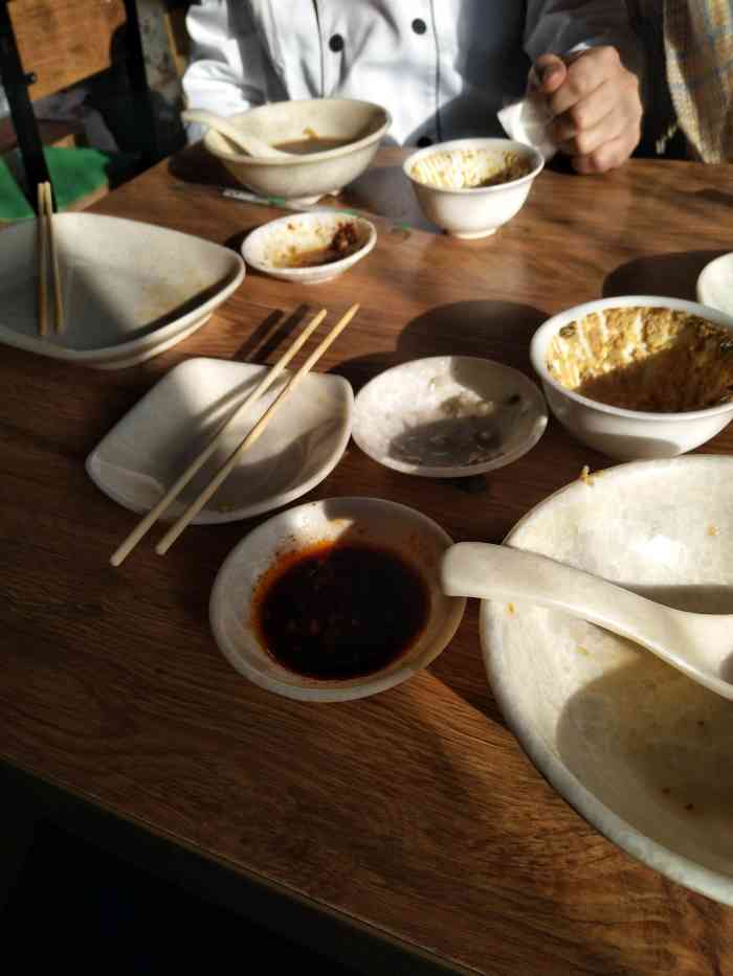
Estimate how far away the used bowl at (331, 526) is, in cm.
32.2
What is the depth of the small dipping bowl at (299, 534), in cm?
32.2
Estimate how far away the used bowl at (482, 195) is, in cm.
58.6
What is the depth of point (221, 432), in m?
0.40
